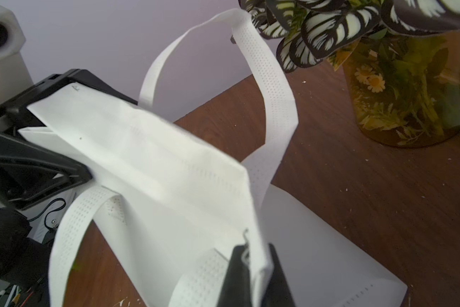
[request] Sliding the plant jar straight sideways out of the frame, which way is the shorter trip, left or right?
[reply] Right
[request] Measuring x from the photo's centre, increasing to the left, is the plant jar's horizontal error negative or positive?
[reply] Negative
